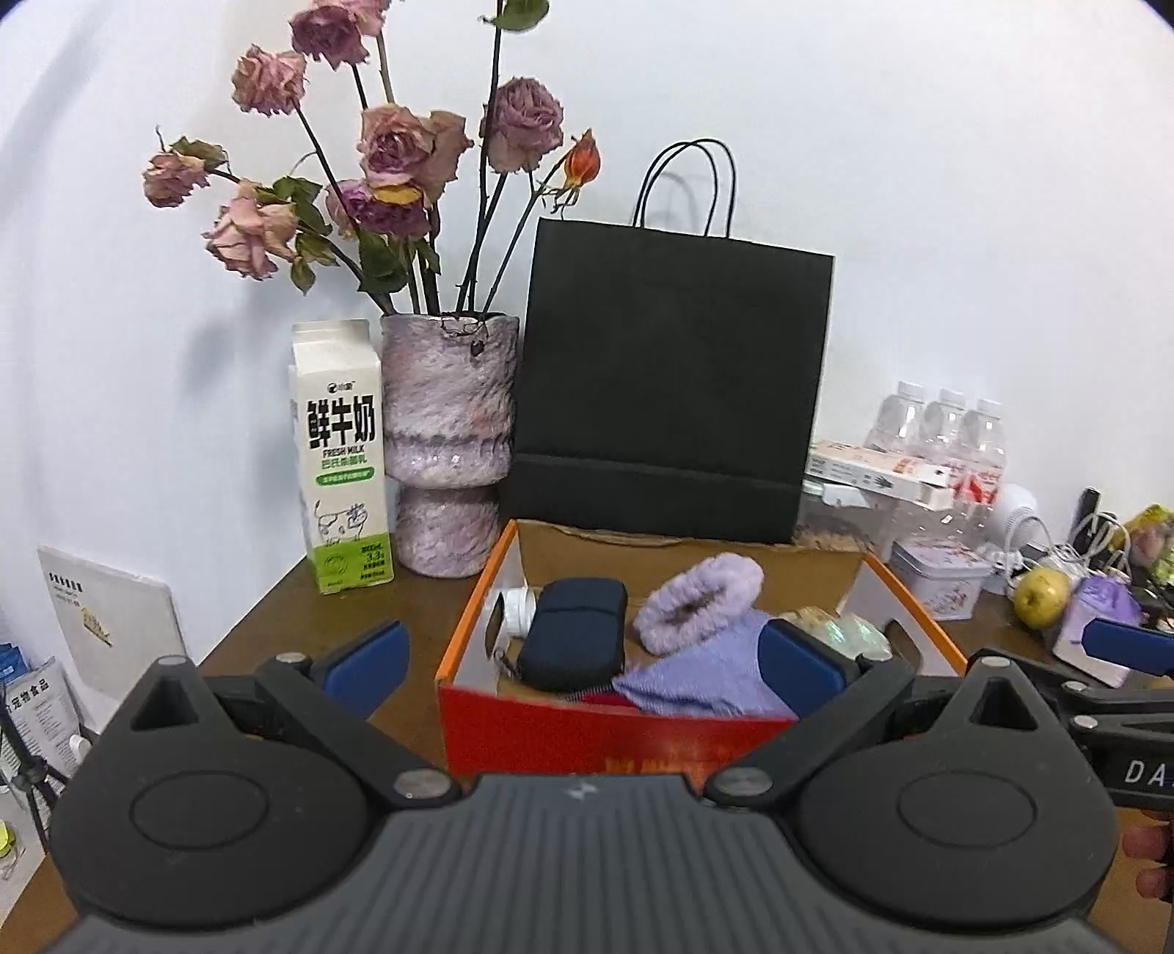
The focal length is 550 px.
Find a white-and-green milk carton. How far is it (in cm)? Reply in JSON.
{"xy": [343, 458], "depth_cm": 41.6}
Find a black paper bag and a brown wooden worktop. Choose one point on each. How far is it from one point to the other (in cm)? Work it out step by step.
Black paper bag: pixel (671, 382), depth ≈ 43.3 cm
Brown wooden worktop: pixel (329, 610), depth ≈ 41.6 cm
Gap across the image ≈ 34.0 cm
Depth gap = 43.3 - 41.6 = 1.7 cm
Straight-line distance = sqrt(gap across the image^2 + depth gap^2) = sqrt(34.0^2 + 1.7^2) = 34.0 cm
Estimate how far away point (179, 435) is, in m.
0.574
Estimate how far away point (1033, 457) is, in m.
0.542
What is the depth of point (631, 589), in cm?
47.2
